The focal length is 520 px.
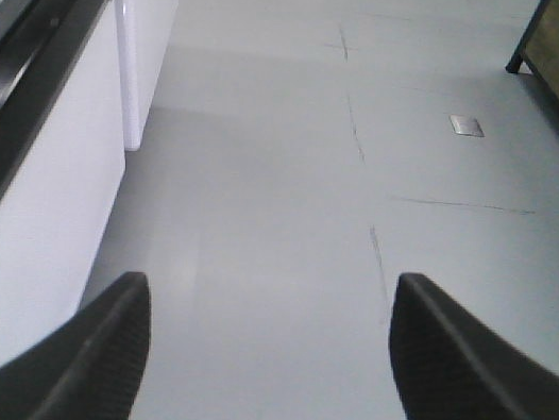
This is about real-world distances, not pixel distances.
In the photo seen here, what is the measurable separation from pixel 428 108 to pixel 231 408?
1.438 meters

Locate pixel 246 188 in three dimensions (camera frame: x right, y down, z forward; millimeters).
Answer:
(-102, -65, 1595)

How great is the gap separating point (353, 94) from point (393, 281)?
913 mm

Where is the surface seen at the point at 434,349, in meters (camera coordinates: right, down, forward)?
(0.028, 0.026, 0.099)

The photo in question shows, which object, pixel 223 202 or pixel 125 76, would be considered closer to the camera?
pixel 125 76

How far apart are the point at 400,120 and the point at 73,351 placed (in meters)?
2.010

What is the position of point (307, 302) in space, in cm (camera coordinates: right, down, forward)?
(7.1, 23.4, 134.9)

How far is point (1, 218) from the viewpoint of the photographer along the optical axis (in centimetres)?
48.0

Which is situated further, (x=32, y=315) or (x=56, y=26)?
(x=32, y=315)

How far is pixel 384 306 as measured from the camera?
1378 millimetres

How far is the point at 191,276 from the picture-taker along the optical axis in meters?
1.340

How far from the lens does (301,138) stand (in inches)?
71.39

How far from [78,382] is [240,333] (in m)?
1.210

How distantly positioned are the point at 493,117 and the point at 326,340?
131.8cm

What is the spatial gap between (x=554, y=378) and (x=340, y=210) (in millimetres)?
1523

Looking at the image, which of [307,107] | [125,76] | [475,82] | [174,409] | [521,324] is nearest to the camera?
[125,76]

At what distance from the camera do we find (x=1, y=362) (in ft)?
1.792

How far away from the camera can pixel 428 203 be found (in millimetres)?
1685

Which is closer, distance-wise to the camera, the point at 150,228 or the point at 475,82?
the point at 150,228

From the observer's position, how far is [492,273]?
1.521m

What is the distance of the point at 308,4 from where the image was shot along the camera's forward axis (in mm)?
2616

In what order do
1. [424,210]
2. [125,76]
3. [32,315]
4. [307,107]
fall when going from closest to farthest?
[32,315], [125,76], [424,210], [307,107]

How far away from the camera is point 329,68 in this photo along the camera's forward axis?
86.12 inches
